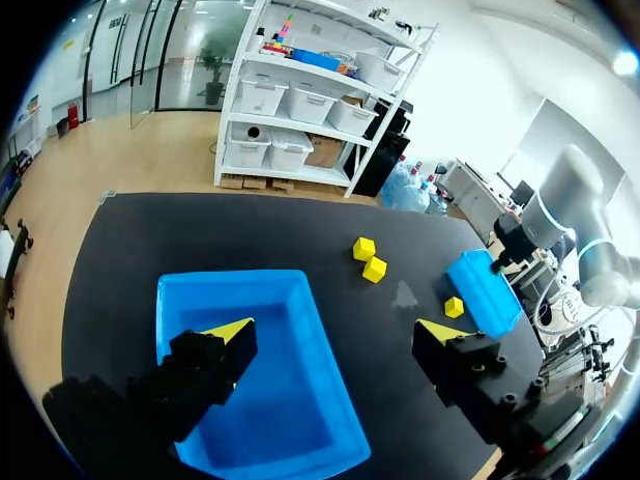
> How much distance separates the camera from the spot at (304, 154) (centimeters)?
150.0 cm
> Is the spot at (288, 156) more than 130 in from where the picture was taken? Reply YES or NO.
NO
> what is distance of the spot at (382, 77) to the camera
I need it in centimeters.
113.5 cm
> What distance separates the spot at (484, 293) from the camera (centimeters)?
37.5 cm
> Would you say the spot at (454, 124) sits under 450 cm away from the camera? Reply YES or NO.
YES
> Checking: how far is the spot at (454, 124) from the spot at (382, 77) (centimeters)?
155.2 cm
